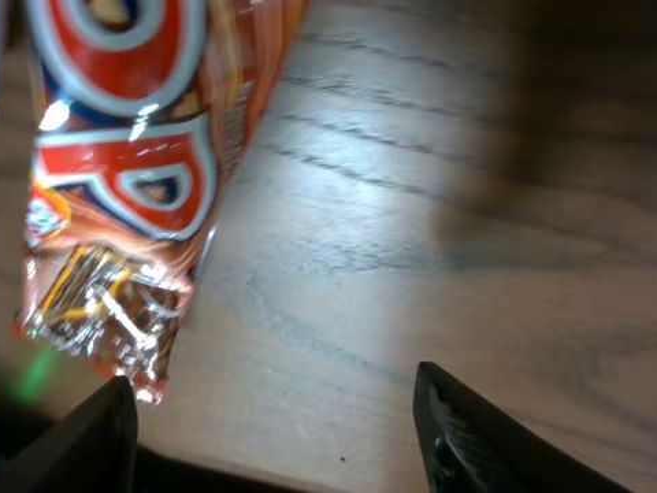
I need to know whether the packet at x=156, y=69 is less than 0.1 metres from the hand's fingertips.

yep

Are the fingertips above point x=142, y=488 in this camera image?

yep

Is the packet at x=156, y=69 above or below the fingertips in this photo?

above

